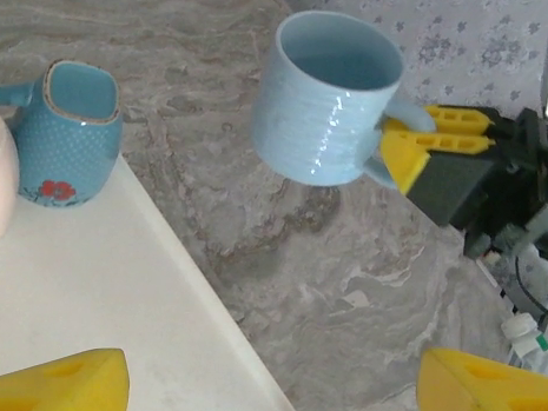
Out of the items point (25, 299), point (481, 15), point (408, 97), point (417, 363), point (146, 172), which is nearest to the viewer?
point (25, 299)

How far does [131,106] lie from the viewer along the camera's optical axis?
45.0 centimetres

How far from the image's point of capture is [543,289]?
27.70 inches

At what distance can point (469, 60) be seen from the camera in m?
0.628

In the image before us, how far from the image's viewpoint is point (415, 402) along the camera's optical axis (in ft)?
1.601

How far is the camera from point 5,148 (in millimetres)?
266

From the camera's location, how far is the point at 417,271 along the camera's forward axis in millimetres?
578

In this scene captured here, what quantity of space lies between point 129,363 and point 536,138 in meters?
0.320

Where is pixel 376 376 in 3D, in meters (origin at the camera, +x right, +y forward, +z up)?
(0.105, 0.475, -0.175)

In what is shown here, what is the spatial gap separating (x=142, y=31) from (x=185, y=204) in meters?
0.208

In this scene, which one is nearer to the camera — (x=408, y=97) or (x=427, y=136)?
(x=427, y=136)

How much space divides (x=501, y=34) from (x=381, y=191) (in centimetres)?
25.3

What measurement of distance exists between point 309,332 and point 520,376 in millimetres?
388

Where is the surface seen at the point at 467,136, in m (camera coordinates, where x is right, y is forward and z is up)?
(0.122, 0.293, 0.044)

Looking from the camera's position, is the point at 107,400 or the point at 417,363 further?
the point at 417,363

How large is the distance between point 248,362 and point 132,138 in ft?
0.757

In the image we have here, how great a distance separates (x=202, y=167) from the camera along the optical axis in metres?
0.465

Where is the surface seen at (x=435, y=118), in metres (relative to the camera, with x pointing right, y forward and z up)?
(0.105, 0.300, 0.057)

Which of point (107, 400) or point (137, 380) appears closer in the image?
point (107, 400)

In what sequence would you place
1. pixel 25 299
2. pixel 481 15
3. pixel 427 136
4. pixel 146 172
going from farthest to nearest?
pixel 481 15 > pixel 146 172 > pixel 25 299 > pixel 427 136

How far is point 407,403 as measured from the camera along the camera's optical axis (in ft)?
1.579

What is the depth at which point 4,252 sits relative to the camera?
1.092ft

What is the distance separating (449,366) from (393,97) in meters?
0.243
